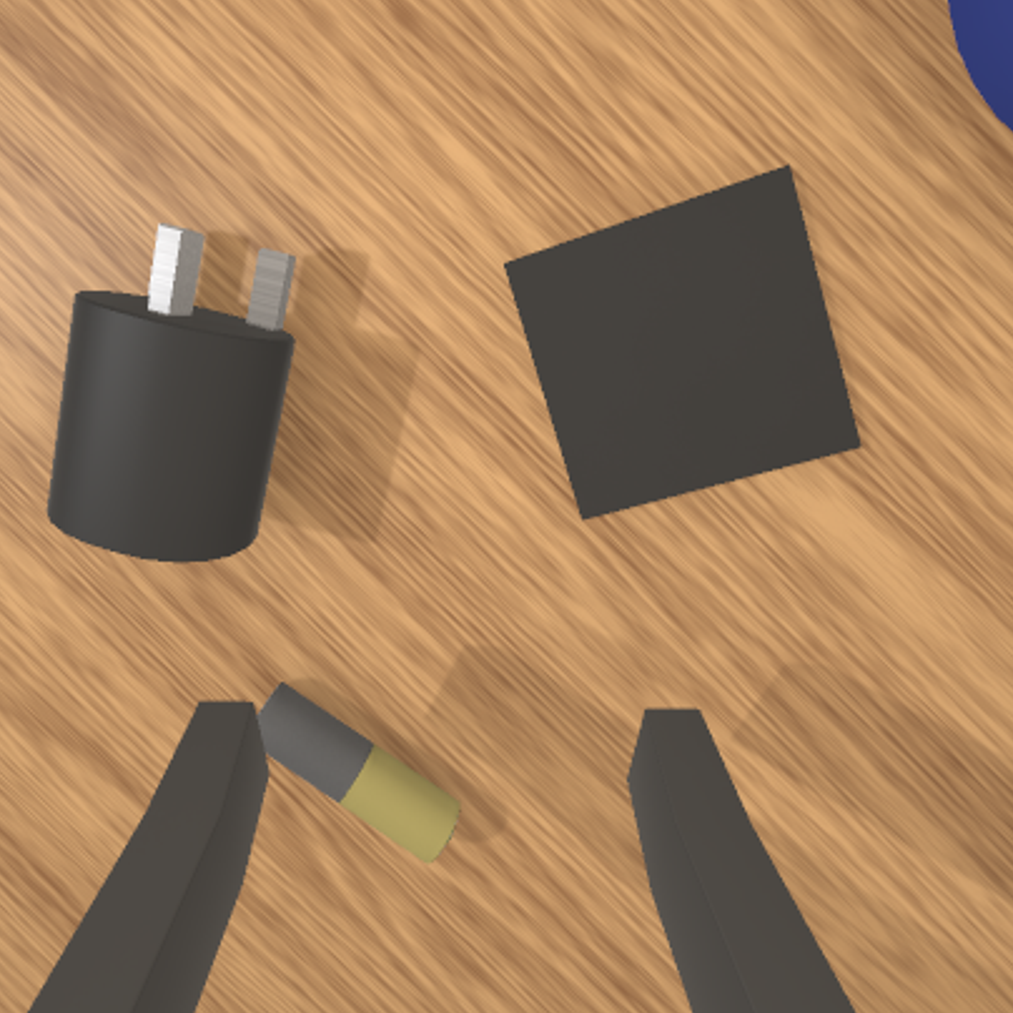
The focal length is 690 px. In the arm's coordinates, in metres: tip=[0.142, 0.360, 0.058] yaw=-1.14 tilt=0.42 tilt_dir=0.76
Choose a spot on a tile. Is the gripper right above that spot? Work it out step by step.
Tile: pixel (685, 347)
Spot straight below the gripper: (471, 653)
Gap right in the image ≈ 0.042 m
Gap up in the image ≈ 0.070 m
Image right, in the arm's axes = (cos(yaw), sin(yaw)) = (cos(-1.14), sin(-1.14)) = (0.418, -0.909)
Image up, in the arm's axes = (-sin(yaw), cos(yaw)) = (0.909, 0.418)
Move = gap right × image right + gap up × image up = 0.042 × (0.418, -0.909) + 0.070 × (0.909, 0.418) = (0.081, -0.009) m
Target = tip + move = (0.142, 0.360) + (0.081, -0.009) = (0.223, 0.351) m
Length of the move = √(0.081² + (-0.009)²) = 0.081 m
Lined up (within 0.02 m)? 0.081 ≥ 0.02, so no
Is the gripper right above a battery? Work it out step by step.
Battery: pixel (357, 773)
Spot straight below the gripper: (471, 653)
Gap right in the image ≈ -0.023 m
Gap up in the image ≈ -0.024 m
Image right, in the arm's axes = (cos(yaw), sin(yaw)) = (cos(-1.14), sin(-1.14)) = (0.418, -0.909)
Image up, in the arm's axes = (-sin(yaw), cos(yaw)) = (0.909, 0.418)
Move = gap right × image right + gap up × image up = -0.023 × (0.418, -0.909) + (-0.024) × (0.909, 0.418) = (-0.031, 0.011) m
Target = tip + move = (0.142, 0.360) + (-0.031, 0.011) = (0.111, 0.371) m
Length of the move = √((-0.031)² + 0.011²) = 0.033 m
Lined up (within 0.02 m)? 0.033 ≥ 0.02, so no
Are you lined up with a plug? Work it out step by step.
Plug: pixel (171, 412)
Spot straight below the gripper: (471, 653)
Gap right in the image ≈ -0.049 m
Gap up in the image ≈ 0.058 m
Image right, in the arm's axes = (cos(yaw), sin(yaw)) = (cos(-1.14), sin(-1.14)) = (0.418, -0.909)
Image up, in the arm's axes = (-sin(yaw), cos(yaw)) = (0.909, 0.418)
Move = gap right × image right + gap up × image up = -0.049 × (0.418, -0.909) + 0.058 × (0.909, 0.418) = (0.032, 0.069) m
Target = tip + move = (0.142, 0.360) + (0.032, 0.069) = (0.174, 0.429) m
Length of the move = √(0.032² + 0.069²) = 0.076 m
Lined up (within 0.02 m)? 0.076 ≥ 0.02, so no
